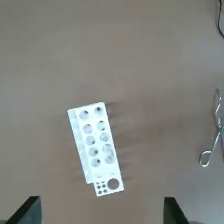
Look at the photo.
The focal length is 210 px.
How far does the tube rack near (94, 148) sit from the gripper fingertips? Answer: about 34.4 centimeters
